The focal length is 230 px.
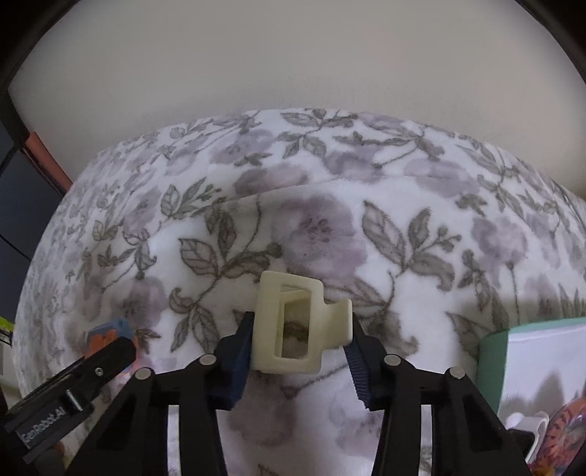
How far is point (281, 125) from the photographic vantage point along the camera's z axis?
0.235 meters

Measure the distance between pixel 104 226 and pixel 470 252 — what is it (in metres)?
0.405

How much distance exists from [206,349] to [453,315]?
0.164 metres

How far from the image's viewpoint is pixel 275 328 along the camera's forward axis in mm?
106

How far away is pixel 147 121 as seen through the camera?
331 millimetres

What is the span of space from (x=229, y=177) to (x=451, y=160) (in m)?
0.225

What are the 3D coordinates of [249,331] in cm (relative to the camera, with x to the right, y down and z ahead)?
(-2.3, 3.5, 10.2)

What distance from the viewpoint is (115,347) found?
0.331 ft

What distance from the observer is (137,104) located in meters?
0.297

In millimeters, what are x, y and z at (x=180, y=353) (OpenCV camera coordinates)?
(-82, 68, 133)

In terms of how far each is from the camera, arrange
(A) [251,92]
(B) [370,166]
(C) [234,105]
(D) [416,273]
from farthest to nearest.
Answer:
(C) [234,105] > (A) [251,92] > (B) [370,166] > (D) [416,273]

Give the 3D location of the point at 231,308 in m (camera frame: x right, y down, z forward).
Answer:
(-0.044, 0.034, 0.144)

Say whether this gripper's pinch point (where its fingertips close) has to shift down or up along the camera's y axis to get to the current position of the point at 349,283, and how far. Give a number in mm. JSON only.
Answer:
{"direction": "up", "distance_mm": 21}

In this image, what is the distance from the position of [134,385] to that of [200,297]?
0.098 metres

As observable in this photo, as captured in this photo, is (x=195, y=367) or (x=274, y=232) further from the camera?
(x=274, y=232)

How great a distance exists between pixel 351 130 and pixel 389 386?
237mm

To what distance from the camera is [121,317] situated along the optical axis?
0.506 feet

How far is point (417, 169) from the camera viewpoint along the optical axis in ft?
0.569

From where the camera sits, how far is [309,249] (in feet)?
0.507

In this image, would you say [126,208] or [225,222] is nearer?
[225,222]

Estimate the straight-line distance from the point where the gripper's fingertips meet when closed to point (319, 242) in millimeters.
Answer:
56

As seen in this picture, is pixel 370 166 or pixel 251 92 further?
pixel 251 92

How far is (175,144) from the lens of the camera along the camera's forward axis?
0.273 m

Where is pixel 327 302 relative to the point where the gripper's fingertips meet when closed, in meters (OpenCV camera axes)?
(0.017, -0.009, 0.007)

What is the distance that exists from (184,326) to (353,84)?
1.010 feet

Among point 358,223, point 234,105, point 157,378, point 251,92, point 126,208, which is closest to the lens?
point 157,378

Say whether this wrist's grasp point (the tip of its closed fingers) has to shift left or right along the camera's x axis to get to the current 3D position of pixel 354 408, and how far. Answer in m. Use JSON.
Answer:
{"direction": "right", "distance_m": 0.031}
